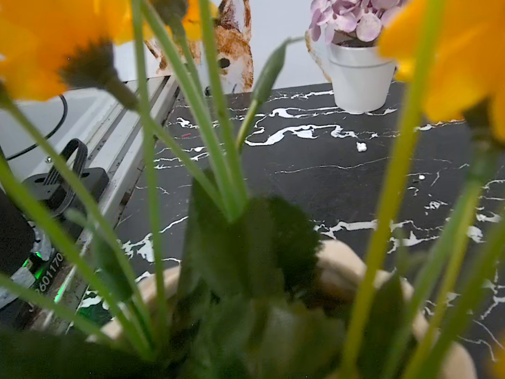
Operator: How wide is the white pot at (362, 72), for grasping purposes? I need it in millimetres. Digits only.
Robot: 55
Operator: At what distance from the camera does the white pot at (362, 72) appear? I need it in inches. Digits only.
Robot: 10.9
